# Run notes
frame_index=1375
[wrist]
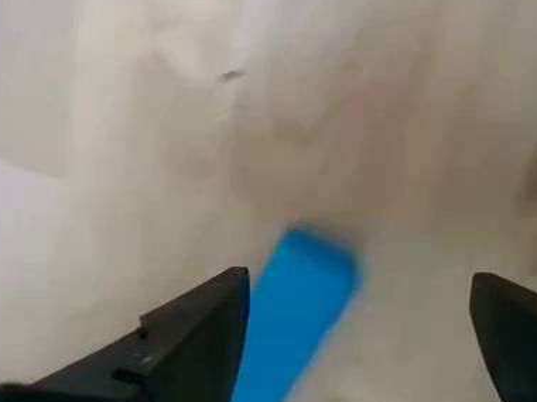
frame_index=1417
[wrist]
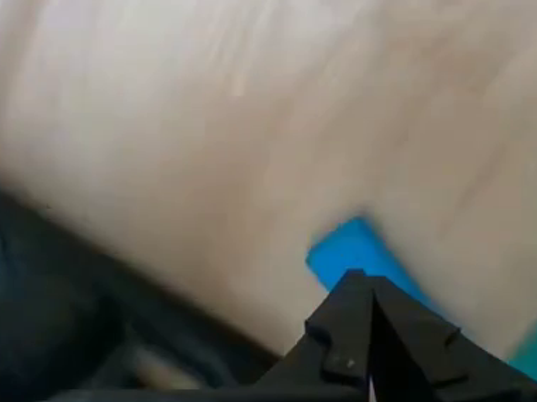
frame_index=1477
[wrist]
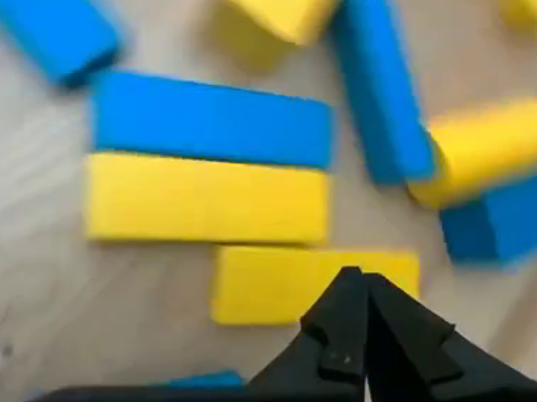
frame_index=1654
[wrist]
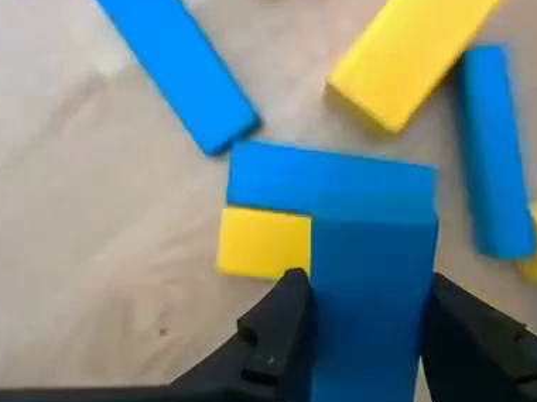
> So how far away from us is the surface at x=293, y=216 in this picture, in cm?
16.9 cm.
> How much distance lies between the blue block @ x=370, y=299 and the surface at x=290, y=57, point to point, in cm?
11.9 cm.
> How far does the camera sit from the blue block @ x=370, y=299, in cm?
8.8 cm.
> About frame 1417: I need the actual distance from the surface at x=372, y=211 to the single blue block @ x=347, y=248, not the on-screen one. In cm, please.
1.7 cm.
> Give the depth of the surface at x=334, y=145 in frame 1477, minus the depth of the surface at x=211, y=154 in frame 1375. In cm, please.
4.1 cm.
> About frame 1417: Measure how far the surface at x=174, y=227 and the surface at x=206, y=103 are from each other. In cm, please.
5.4 cm.
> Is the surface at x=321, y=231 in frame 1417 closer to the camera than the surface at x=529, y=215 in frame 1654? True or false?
False.
